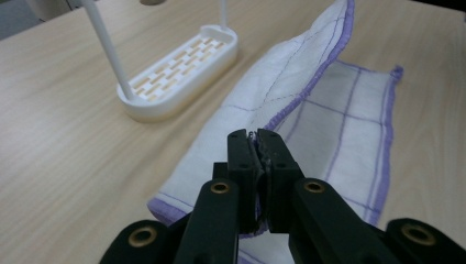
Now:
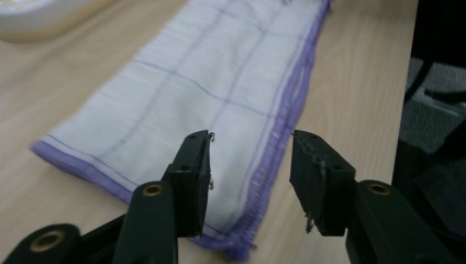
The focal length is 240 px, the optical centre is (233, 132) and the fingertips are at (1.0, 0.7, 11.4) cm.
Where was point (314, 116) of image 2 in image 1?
[411, 205]
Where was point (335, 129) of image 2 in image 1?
[435, 220]
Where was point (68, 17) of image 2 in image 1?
[185, 99]
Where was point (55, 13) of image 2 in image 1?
[178, 99]
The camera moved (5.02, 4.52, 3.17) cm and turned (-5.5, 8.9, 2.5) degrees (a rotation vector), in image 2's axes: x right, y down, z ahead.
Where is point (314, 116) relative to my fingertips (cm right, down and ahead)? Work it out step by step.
Match in image 1: (411, 205)
Lens distortion: small
Corrected for the turn = (411, 205) rotated by (5.5, -8.9, -2.5) degrees = (358, 169)
Shift in y = 169 - 116 = 53 px
Pixels from centre = 169 - 132 = 37 px
Depth = (focal length × move down - pixels from centre × move ahead) / shift = (240 × 4.52 - 37 × 3.17) / 53 = (1084.8 - 117.29) / 53 = 967.51 / 53 = 18.3 cm
Right of the camera = (x - centre x) × depth / focal length = (314 - 233) × 18.3 / 240 = 6.2 cm
Down from the camera = (y - centre y) × depth / focal length = (116 - 132) × 18.3 / 240 = -1.2 cm
From the fingertips = (right, down, depth) - fingertips = (6.2, -1.2, 18.3) - (1.0, 0.7, 11.4) = (5.2, -1.9, 6.9) cm
Between the fingers? no
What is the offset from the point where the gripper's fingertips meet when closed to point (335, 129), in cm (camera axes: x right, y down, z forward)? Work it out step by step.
Match in image 1: (435, 220)
Lens distortion: small
Corrected for the turn = (435, 220) rotated by (5.5, -8.9, -2.5) degrees = (377, 180)
Shift in y = 180 - 129 = 51 px
Pixels from centre = 180 - 132 = 48 px
Depth = (focal length × move down - pixels from centre × move ahead) / shift = (240 × 4.52 - 48 × 3.17) / 51 = (1084.8 - 152.16) / 51 = 932.64 / 51 = 18.3 cm
Right of the camera = (x - centre x) × depth / focal length = (335 - 233) × 18.3 / 240 = 7.8 cm
Down from the camera = (y - centre y) × depth / focal length = (129 - 132) × 18.3 / 240 = -0.2 cm
From the fingertips = (right, down, depth) - fingertips = (7.8, -0.2, 18.3) - (1.0, 0.7, 11.4) = (6.8, -0.9, 6.9) cm
Between the fingers? no
